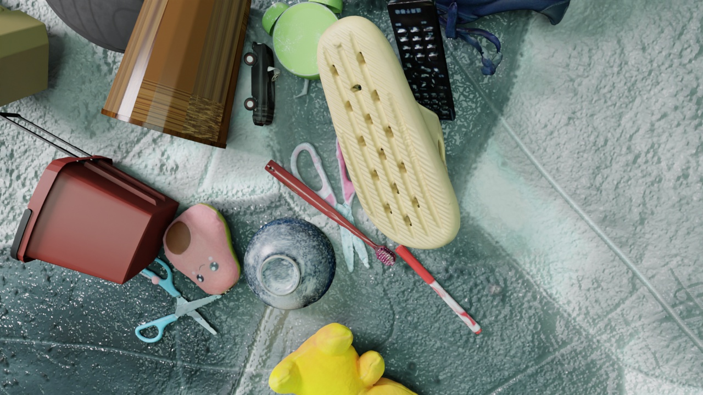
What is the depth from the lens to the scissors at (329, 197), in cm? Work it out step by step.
Opposite edges: (307, 142), (353, 271)
Physical size across the view ≈ 16.5 cm
Apparent size = sqrt((353 - 307)^2 + (271 - 142)^2) = 137 px
Focal length ≈ 500 px
Depth = focal length * physical size / apparent size = 500 * 16.5 / 137 = 60.2 cm
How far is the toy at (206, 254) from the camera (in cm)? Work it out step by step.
Opposite edges: (175, 219), (236, 283)
Physical size across the view ≈ 10.7 cm
Apparent size = sqrt((236 - 175)^2 + (283 - 219)^2) = 88 px
Depth = focal length * physical size / apparent size = 500 * 10.7 / 88 = 60.8 cm
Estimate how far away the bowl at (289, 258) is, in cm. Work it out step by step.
Opposite edges: (243, 263), (336, 263)
Physical size across the view ≈ 10.9 cm
Apparent size = 336 - 243 = 93 px
Depth = focal length * physical size / apparent size = 500 * 10.9 / 93 = 58.6 cm
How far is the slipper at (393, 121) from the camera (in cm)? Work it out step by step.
Opposite edges: (350, 16), (428, 249)
Physical size across the view ≈ 27.0 cm
Apparent size = sqrt((428 - 350)^2 + (249 - 16)^2) = 246 px
Depth = focal length * physical size / apparent size = 500 * 27.0 / 246 = 54.9 cm
